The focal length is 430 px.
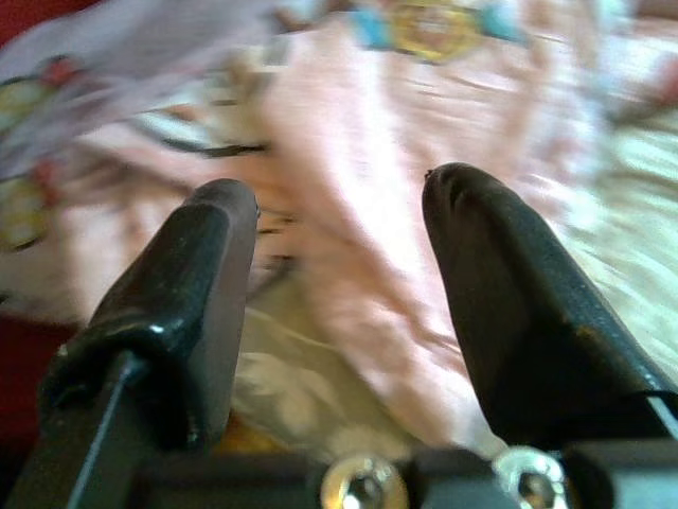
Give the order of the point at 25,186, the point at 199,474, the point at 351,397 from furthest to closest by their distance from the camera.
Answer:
the point at 25,186 > the point at 351,397 > the point at 199,474

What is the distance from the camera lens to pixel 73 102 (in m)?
0.340

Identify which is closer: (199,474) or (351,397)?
(199,474)

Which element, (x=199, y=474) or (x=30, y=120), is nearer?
(x=199, y=474)

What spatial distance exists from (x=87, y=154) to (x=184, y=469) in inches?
11.97

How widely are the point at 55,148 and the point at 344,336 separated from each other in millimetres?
261

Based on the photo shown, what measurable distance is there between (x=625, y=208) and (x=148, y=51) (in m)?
0.394

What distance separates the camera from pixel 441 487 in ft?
0.145

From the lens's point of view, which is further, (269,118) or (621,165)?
(621,165)

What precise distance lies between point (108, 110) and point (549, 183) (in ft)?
1.057

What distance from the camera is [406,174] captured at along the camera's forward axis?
0.287 metres

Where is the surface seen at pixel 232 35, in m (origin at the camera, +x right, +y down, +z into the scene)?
(-0.083, -0.171, 0.336)

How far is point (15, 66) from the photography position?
34.1 cm

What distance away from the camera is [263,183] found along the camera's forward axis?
30.1 cm

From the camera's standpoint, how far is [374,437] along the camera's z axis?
0.863ft

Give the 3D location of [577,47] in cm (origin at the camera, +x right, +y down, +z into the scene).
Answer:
(17.6, -14.8, 30.6)

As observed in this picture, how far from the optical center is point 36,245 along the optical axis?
1.036ft

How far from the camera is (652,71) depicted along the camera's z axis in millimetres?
337

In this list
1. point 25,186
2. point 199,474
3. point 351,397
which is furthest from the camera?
point 25,186

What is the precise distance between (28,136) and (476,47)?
0.359m

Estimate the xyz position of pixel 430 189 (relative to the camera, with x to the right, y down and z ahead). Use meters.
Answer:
(0.022, -0.014, 0.099)

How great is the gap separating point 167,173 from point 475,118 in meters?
0.219

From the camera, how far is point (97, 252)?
0.286m
